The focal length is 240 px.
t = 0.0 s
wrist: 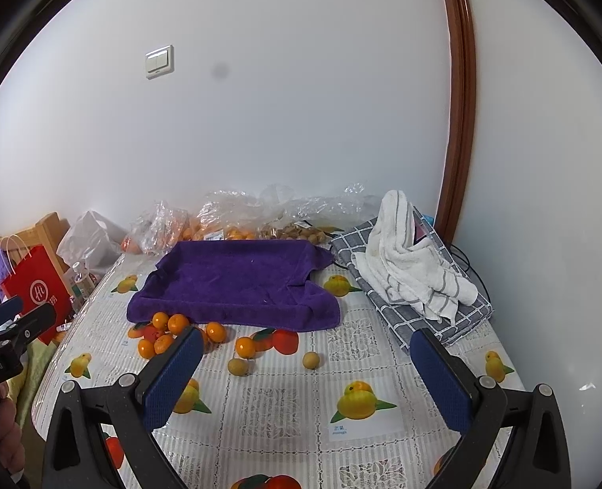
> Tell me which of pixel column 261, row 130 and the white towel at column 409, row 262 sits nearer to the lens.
white towel at column 409, row 262
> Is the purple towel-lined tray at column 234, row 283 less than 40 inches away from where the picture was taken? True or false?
True
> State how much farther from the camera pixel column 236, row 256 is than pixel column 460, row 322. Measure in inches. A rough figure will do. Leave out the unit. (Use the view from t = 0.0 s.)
8
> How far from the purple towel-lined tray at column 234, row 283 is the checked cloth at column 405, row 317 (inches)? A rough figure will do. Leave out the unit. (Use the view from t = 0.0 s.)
13
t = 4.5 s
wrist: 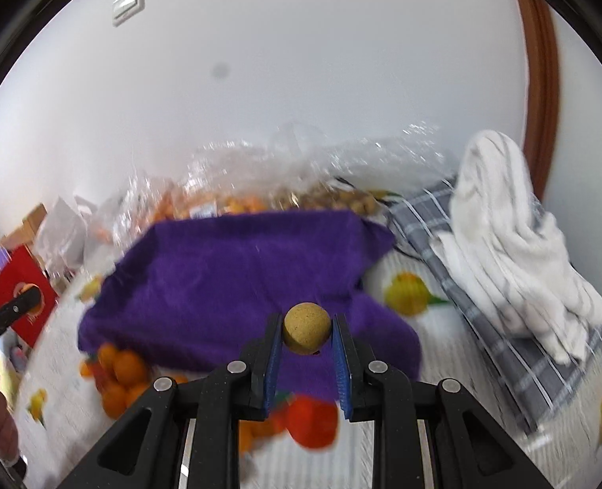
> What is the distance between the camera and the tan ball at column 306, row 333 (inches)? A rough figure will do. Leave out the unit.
4
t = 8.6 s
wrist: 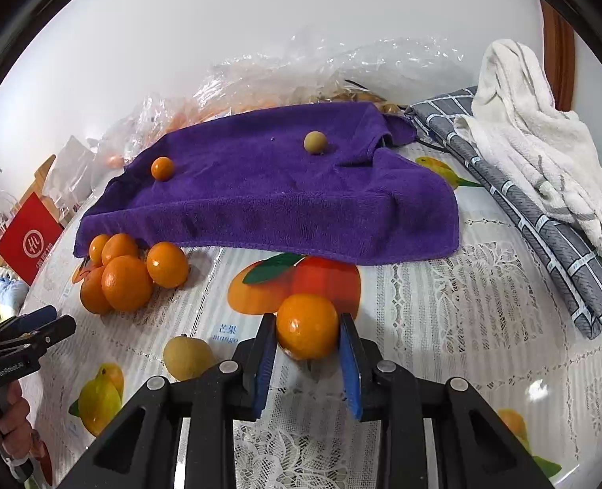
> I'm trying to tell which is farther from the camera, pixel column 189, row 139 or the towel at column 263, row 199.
pixel column 189, row 139
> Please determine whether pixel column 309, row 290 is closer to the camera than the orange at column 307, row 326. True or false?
False
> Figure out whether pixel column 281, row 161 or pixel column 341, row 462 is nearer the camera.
pixel column 341, row 462
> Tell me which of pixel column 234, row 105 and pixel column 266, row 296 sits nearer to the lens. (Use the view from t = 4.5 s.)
pixel column 266, row 296
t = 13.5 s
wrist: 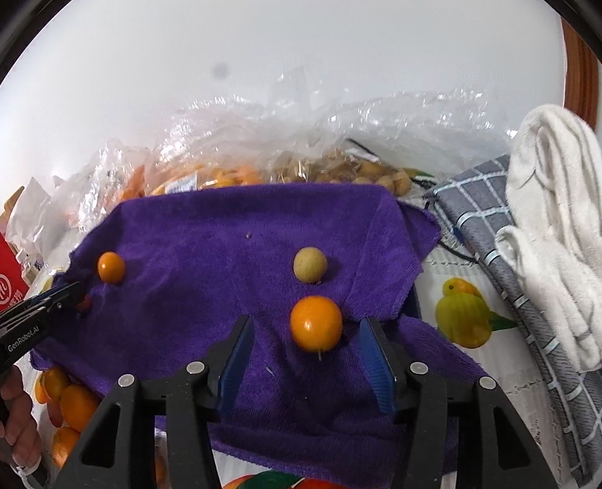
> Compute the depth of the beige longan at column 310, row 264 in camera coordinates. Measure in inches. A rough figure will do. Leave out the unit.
7
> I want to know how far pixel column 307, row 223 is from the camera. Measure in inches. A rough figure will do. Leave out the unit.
9
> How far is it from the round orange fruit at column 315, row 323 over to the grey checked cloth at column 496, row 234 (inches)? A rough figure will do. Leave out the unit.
6
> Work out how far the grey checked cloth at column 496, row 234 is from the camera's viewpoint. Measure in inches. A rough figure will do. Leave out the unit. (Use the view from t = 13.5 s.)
6
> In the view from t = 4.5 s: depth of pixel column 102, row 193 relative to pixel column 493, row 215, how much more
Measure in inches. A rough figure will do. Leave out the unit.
12
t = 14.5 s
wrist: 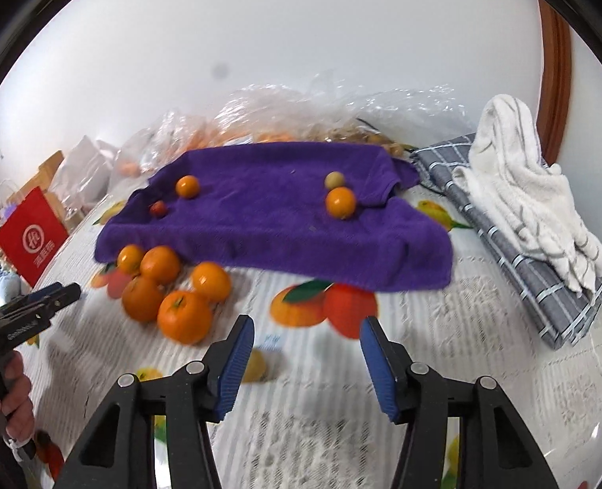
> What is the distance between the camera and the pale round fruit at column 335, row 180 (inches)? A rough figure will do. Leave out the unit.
11
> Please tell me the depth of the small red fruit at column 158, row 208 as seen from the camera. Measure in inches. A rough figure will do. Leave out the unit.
11
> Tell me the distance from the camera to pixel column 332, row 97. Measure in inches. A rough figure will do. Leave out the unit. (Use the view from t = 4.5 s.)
14
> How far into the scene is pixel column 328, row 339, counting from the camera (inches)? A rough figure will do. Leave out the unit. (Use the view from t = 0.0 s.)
14
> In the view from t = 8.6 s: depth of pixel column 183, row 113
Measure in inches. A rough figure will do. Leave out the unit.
14
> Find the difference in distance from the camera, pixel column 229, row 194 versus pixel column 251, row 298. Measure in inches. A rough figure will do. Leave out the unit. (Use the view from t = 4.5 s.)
5
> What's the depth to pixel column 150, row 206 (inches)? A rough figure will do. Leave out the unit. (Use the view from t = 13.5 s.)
10
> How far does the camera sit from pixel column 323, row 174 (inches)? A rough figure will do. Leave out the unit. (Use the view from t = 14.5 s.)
13
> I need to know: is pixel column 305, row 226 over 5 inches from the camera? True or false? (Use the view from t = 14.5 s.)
True
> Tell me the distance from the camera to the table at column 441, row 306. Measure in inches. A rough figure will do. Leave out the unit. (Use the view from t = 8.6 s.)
5
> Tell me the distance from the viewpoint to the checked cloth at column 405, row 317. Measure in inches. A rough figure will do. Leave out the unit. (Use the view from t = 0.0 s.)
14
